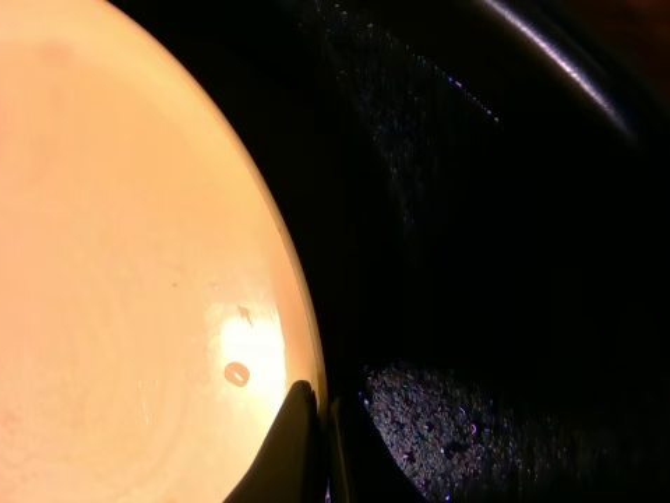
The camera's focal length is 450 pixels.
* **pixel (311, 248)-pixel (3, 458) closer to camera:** Pixel (311, 248).
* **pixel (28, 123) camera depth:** 10 cm.
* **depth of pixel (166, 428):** 11 cm.
